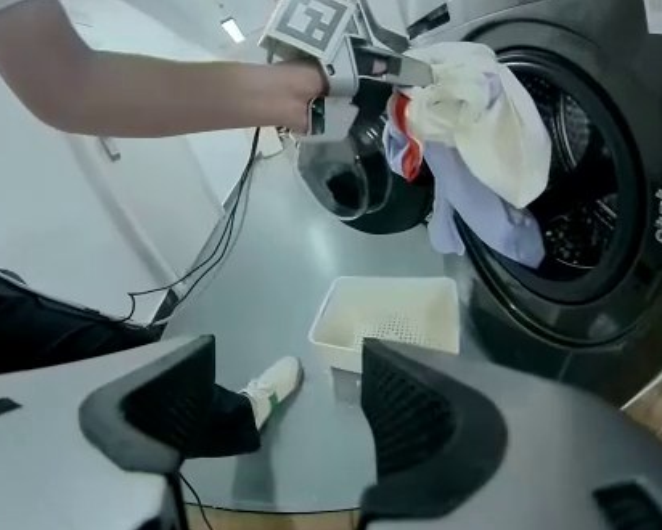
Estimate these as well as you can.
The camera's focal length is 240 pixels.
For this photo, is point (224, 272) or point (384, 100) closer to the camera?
Point (384, 100).
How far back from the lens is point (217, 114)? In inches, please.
Close to 7.6 inches.
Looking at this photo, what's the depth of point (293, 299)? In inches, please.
Maybe 38.5 inches.
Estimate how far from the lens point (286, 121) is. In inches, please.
I'd say 8.9 inches.
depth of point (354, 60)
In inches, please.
About 6.9 inches from the camera.
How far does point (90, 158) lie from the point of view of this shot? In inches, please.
The depth is 25.4 inches.
